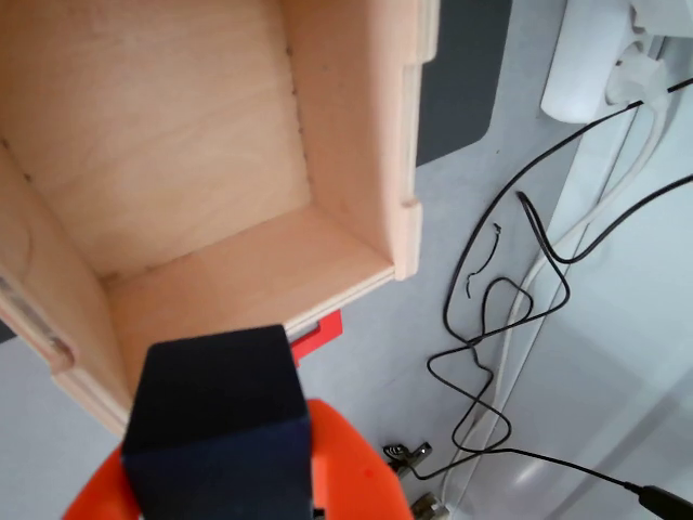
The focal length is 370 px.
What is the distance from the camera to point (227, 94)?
201mm

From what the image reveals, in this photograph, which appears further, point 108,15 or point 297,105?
point 297,105

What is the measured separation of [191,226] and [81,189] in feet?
0.187

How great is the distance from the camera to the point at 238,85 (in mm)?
202

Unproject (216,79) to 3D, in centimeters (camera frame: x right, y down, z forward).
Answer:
(-6.6, -9.6, 19.5)

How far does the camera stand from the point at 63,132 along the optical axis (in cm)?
16.8

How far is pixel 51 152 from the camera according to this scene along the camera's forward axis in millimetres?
169

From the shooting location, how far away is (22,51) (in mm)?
147

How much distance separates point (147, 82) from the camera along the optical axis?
17.8 cm

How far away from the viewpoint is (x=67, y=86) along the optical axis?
0.529 feet

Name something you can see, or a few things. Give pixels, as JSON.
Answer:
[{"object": "white power strip", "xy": [591, 60]}, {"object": "wooden box", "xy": [348, 131]}, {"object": "dark blue cube", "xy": [218, 418]}]

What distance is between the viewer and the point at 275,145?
231 mm

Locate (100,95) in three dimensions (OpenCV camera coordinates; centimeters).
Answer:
(-11.1, -7.7, 17.0)

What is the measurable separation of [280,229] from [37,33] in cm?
14.7
